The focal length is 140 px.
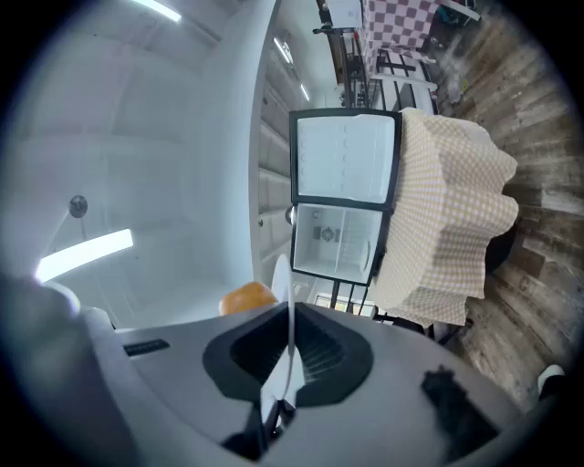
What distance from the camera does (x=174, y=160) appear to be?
6.115 ft

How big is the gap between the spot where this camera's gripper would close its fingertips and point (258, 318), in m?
0.035

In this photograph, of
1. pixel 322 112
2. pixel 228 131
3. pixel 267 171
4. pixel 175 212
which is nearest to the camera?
pixel 322 112

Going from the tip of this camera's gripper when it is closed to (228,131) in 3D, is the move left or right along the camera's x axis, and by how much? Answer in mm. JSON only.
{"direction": "left", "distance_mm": 944}

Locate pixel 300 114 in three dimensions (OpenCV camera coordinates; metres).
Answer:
(0.031, -0.497, 0.470)

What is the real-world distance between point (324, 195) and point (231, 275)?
2.391m

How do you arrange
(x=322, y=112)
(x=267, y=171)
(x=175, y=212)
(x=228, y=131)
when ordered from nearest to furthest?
(x=322, y=112), (x=228, y=131), (x=175, y=212), (x=267, y=171)

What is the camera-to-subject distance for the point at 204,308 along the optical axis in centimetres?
220.8

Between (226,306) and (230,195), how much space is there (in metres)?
2.094

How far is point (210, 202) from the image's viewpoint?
2116 millimetres

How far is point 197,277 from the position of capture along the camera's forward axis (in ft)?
8.877

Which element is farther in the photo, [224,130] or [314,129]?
[224,130]

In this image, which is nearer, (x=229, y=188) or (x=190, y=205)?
(x=229, y=188)

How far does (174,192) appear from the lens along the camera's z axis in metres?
2.002

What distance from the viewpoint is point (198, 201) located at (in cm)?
221.8

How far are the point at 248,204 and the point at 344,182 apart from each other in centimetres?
149.5

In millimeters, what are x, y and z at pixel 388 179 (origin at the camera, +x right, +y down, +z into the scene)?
(381, -217, 468)

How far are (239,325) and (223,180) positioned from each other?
227.9 centimetres

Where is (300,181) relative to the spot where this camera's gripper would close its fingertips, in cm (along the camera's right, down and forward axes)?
(4.1, -29.4, 50.5)

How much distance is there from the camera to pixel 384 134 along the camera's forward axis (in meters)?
0.403

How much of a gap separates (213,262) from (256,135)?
2366 millimetres

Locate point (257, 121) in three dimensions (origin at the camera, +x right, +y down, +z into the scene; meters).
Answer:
(-0.487, -1.534, 1.559)

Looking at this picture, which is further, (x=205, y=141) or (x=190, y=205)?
(x=190, y=205)

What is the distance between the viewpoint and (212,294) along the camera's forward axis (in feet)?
8.090

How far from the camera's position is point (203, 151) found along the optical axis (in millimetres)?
1917

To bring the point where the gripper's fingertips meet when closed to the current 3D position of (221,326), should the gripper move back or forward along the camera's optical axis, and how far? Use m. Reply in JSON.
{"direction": "back", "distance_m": 0.046}

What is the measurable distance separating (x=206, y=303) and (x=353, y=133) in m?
3.230
